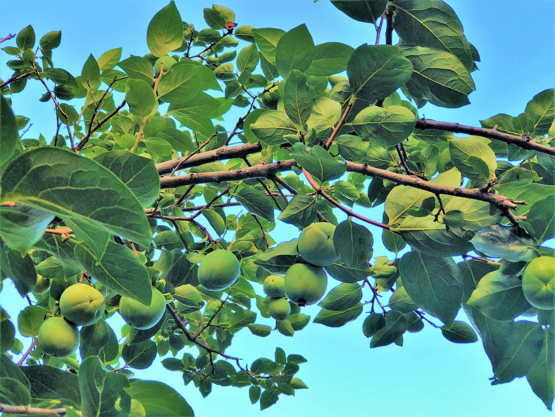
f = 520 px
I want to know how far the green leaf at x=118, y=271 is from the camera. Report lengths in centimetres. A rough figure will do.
47 centimetres
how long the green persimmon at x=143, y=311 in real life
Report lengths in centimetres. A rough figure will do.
5 centimetres
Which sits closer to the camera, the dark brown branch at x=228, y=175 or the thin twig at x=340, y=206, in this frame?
the thin twig
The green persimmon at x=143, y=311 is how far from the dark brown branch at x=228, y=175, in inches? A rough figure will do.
7 inches
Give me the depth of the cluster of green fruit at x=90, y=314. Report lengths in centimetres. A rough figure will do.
59 centimetres
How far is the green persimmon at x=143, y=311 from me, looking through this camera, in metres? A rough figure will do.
0.59 metres
